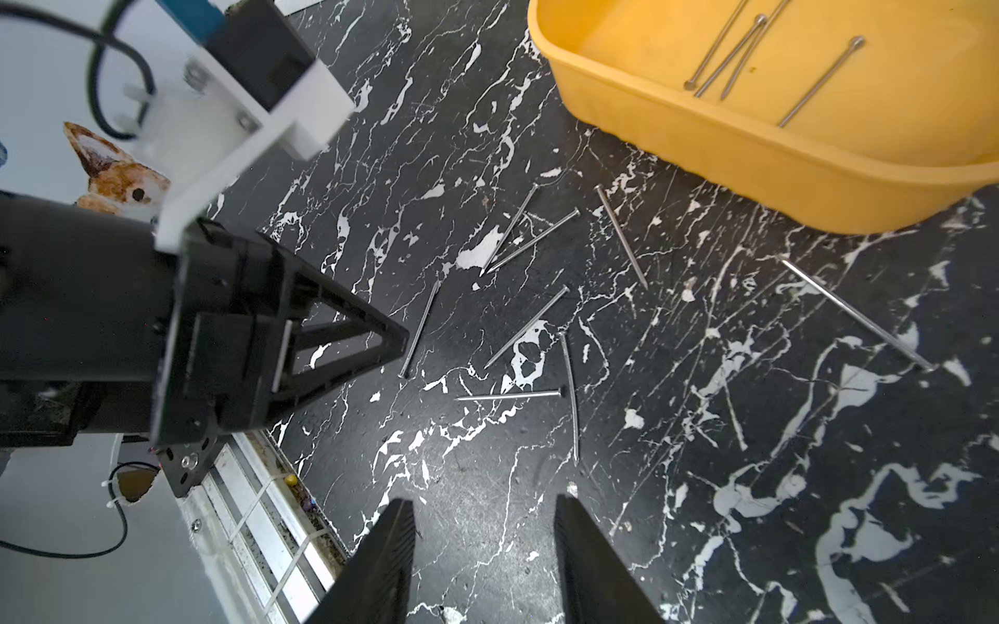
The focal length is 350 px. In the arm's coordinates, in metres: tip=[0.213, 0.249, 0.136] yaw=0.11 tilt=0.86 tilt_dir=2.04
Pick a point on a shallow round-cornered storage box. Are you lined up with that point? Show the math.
Shallow round-cornered storage box: pixel (889, 146)
Spot straight below the gripper: (568, 477)
Gap right in the picture ≈ 0.178 m
Gap up in the picture ≈ 0.153 m
Picture right, in the arm's axes = (cos(yaw), sin(yaw)) = (cos(0.11), sin(0.11)) = (0.994, 0.110)
Picture up, in the arm's axes = (-sin(yaw), cos(yaw)) = (-0.110, 0.994)
Move = gap right · picture right + gap up · picture up = 0.178 · (0.994, 0.110) + 0.153 · (-0.110, 0.994) = (0.160, 0.172) m
New position = tip + move = (0.213, 0.249) + (0.160, 0.172) = (0.373, 0.421) m
Length of the move = √(0.160² + 0.172²) = 0.235 m
Lined up (within 0.02 m)? 0.235 ≥ 0.02, so no
